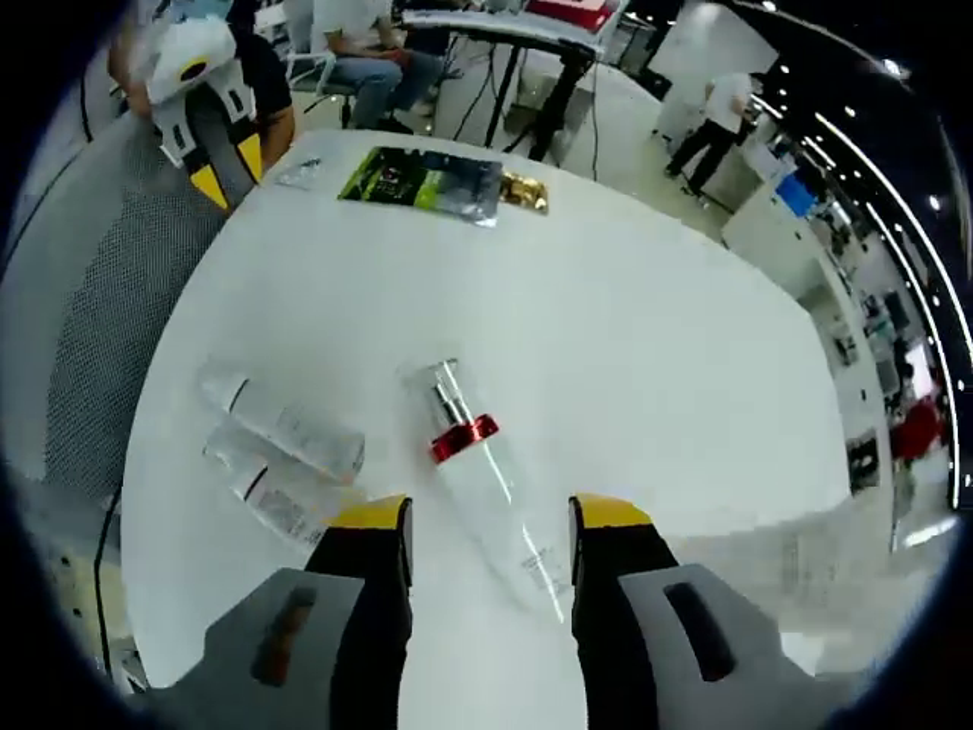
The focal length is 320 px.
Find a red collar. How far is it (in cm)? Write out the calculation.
Position in the image: (462, 438)
Opposite edges: (431, 453), (492, 419)
Size in pixels = sqrt((492 - 431)^2 + (453 - 419)^2) = 70 px
True size: about 3.7 cm
Distance = focal length * true size / size in pixels = 320 * 3.7 / 70 = 16.9 cm
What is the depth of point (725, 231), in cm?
208.0
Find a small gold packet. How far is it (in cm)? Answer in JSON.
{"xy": [523, 192], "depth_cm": 33.0}
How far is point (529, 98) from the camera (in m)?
1.759
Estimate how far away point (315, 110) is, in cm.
142.1
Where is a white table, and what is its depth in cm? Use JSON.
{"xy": [652, 318], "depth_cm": 30.0}
